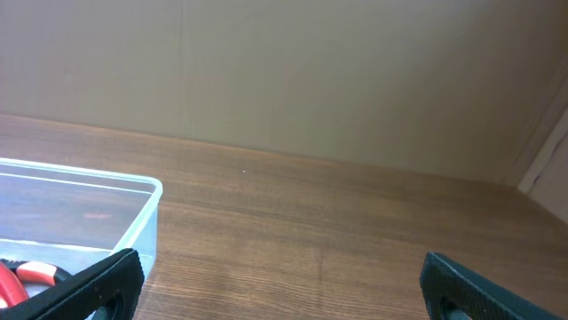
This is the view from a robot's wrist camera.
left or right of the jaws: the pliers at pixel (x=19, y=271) left
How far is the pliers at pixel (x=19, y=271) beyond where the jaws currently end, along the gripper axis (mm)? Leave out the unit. 127
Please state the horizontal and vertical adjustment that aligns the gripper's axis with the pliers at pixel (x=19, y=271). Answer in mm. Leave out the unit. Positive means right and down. -248, 137
